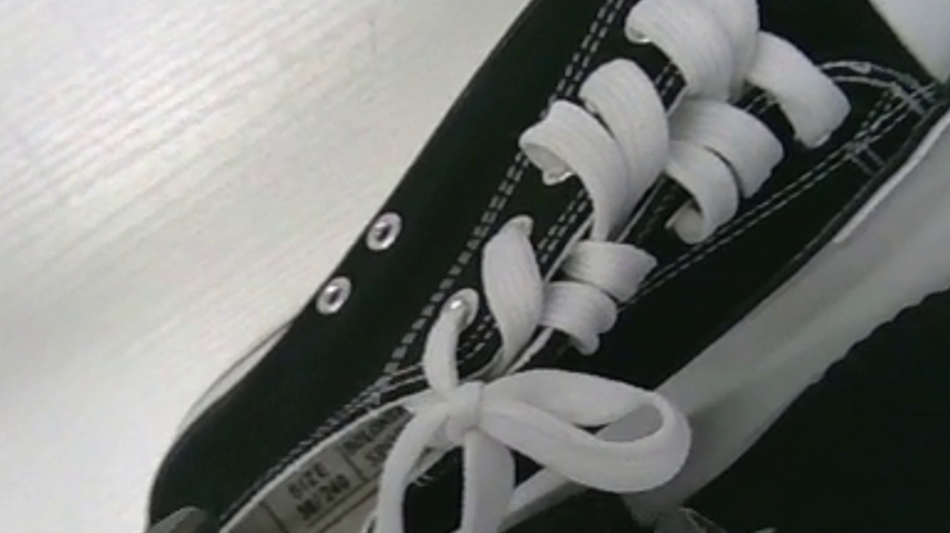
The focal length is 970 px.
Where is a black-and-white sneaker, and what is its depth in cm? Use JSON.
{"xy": [761, 43], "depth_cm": 17.9}
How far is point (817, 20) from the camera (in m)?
0.18
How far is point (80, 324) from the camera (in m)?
0.25
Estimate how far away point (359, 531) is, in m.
0.19
